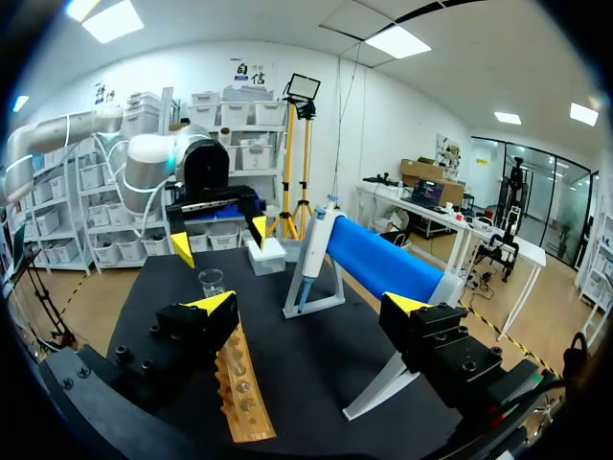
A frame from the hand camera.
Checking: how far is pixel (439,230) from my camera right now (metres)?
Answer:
2.91m.
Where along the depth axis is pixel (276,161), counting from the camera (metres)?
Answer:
2.20m.
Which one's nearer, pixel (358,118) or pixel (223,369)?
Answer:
Pixel (223,369).
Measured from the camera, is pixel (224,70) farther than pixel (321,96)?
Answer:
No.
